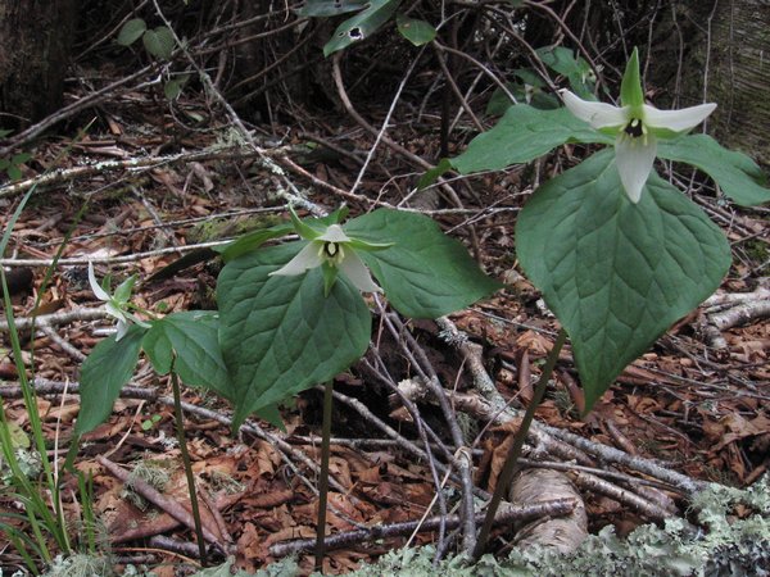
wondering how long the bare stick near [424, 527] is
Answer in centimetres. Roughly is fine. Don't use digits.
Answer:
Twenty-seven centimetres.
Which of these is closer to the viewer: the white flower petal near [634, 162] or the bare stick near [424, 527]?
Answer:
The white flower petal.
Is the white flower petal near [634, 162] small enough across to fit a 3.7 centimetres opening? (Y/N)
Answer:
Y.
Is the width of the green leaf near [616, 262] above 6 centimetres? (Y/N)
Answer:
Y.
